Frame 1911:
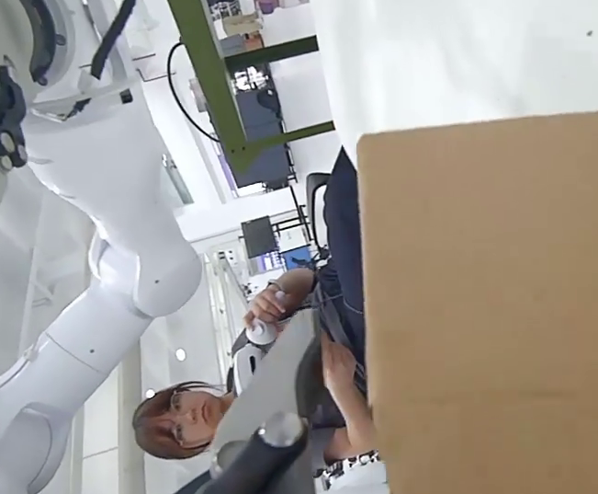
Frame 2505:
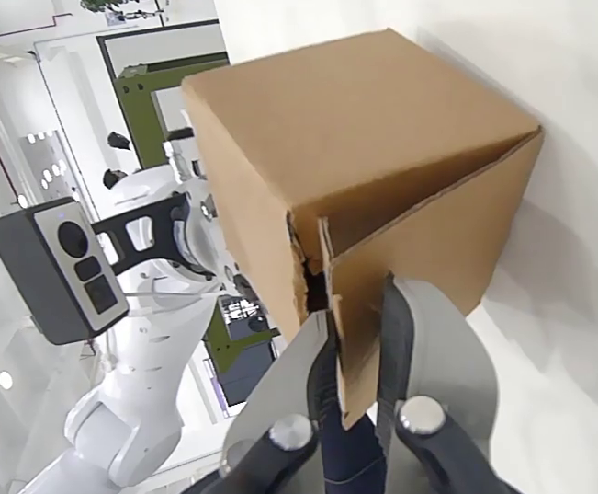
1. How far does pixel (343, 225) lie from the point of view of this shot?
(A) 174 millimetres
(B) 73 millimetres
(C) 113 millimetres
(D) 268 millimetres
(C)
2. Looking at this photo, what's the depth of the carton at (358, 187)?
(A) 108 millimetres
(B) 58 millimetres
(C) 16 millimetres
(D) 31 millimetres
(A)
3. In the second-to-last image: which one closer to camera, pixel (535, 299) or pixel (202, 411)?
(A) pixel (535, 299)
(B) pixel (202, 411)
(A)
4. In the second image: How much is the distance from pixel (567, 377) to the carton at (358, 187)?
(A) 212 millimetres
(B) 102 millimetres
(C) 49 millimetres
(B)
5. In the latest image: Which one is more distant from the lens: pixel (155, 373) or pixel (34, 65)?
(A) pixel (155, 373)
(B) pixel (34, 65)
(B)
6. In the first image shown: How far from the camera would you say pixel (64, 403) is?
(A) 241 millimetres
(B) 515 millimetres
(B)
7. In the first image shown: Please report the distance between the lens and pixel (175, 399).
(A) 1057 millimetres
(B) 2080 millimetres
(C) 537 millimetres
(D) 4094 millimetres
(A)
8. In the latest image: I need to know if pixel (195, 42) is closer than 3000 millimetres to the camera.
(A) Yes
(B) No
(A)
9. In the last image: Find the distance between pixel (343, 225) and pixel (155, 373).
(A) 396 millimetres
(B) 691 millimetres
(A)
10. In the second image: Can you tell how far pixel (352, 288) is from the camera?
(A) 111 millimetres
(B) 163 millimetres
(A)
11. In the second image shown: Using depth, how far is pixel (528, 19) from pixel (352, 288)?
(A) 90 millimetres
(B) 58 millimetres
(A)
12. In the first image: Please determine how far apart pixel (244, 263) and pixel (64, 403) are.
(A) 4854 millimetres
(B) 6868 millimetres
(B)
